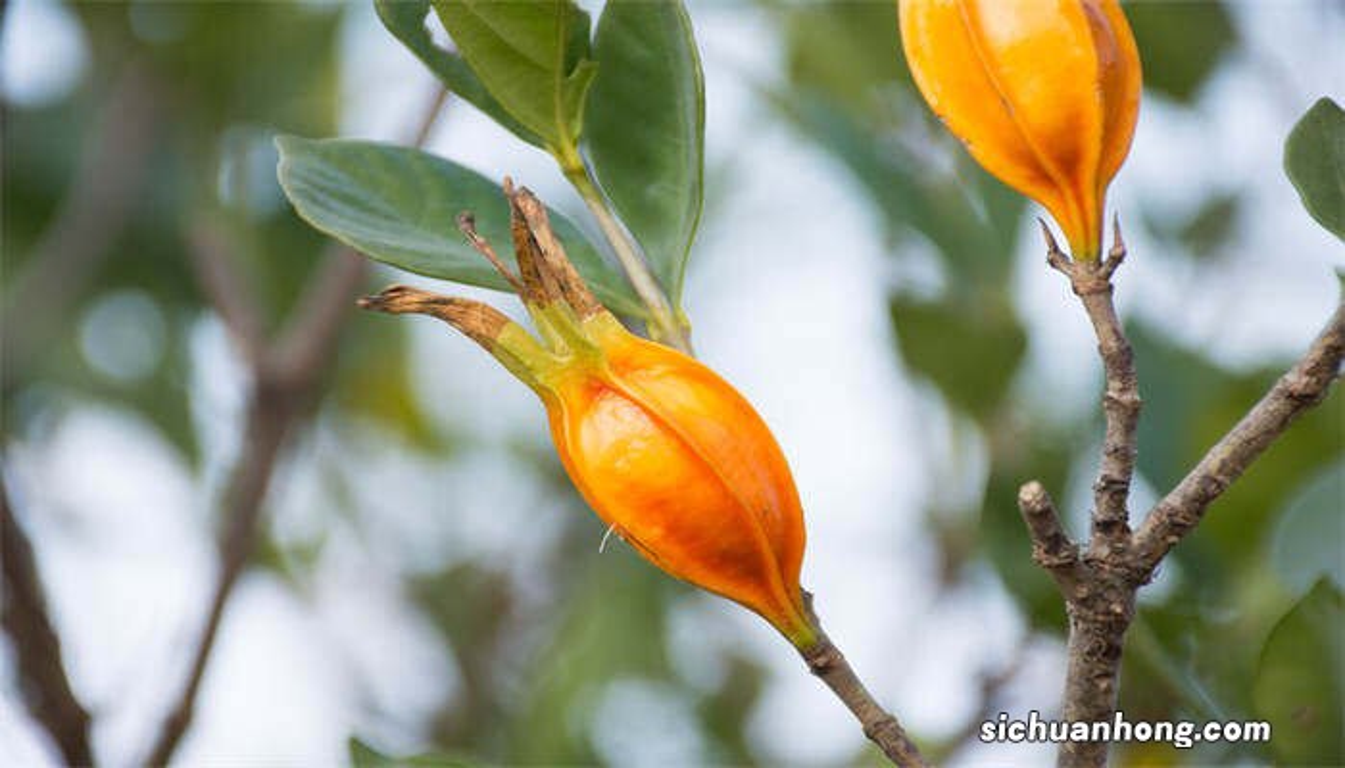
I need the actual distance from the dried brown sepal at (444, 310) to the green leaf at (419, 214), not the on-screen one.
1.1 inches
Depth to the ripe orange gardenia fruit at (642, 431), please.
7.3 inches
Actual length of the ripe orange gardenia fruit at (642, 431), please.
1.6 inches
